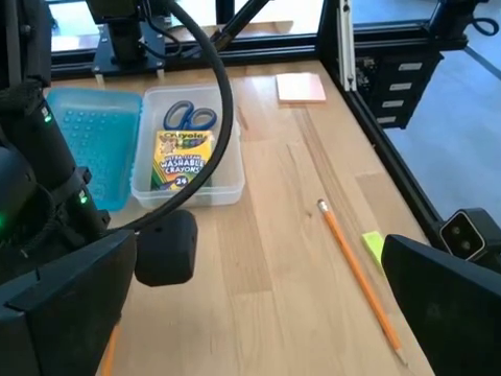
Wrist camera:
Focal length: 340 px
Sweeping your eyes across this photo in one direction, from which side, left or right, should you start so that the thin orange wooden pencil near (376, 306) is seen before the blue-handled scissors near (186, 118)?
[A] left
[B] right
[B] right
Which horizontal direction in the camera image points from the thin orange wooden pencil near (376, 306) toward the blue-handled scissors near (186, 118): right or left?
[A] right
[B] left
[B] left
